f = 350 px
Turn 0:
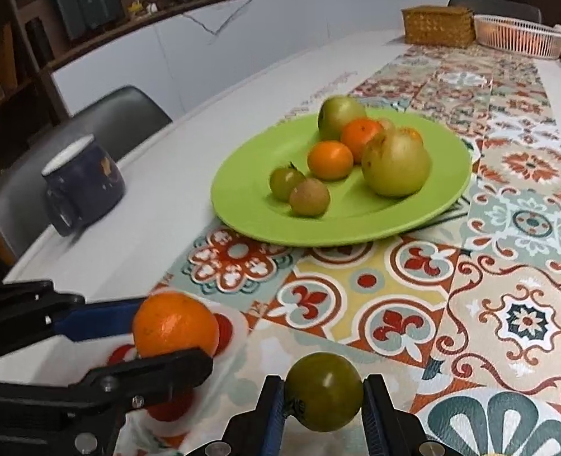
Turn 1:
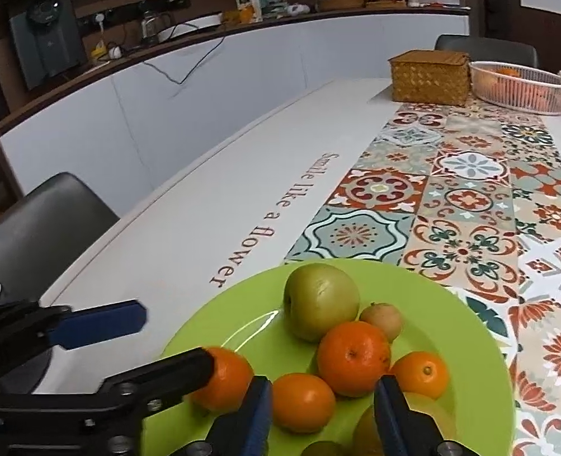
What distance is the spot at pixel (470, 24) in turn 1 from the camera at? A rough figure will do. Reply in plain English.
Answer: That's 128 cm.
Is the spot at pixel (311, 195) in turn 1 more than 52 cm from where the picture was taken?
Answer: No
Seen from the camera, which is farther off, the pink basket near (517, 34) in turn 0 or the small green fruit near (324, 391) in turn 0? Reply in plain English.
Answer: The pink basket is farther.
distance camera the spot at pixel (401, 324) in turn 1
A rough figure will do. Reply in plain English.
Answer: I'd estimate 19 cm.
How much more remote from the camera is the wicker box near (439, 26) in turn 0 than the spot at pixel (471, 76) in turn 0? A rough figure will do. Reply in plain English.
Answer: The wicker box near (439, 26) in turn 0 is 19 cm farther back.
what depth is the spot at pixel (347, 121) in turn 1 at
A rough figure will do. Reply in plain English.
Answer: About 60 cm from the camera.
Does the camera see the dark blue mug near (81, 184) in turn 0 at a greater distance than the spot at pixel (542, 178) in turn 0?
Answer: Yes
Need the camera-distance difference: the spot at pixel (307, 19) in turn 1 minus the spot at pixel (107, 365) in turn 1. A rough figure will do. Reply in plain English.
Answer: Around 138 cm deeper.
